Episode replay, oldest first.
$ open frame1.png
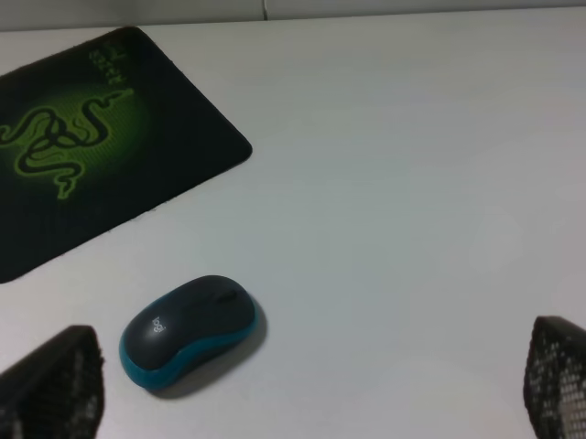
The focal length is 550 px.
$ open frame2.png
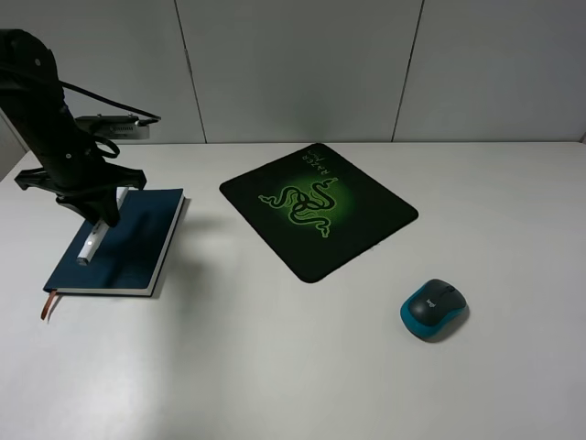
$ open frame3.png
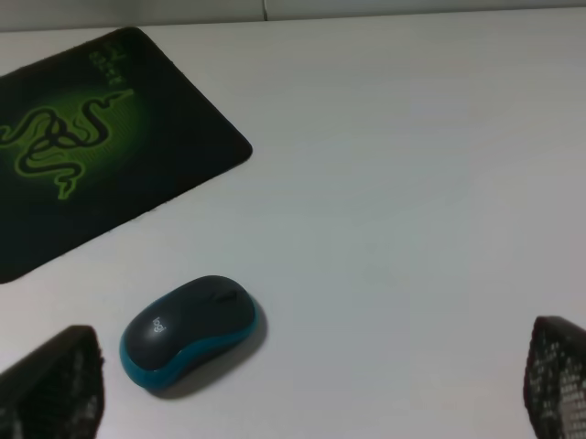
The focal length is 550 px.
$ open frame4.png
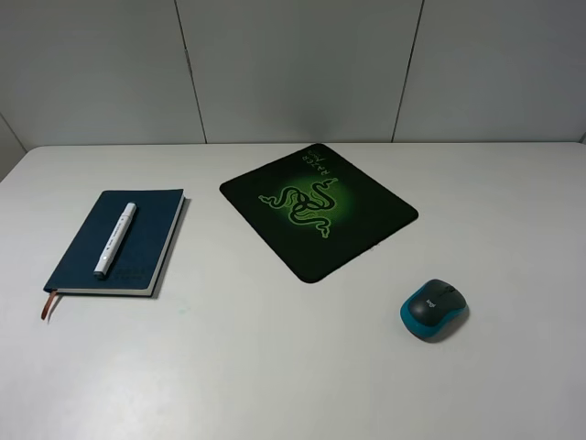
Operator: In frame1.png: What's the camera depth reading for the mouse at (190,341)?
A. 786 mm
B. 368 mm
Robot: B.
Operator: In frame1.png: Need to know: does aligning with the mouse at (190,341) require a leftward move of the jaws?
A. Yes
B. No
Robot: A.
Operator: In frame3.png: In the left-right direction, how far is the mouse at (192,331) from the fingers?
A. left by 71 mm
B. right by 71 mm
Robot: A.
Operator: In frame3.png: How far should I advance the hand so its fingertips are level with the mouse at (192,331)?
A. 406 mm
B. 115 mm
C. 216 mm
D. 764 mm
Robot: C.
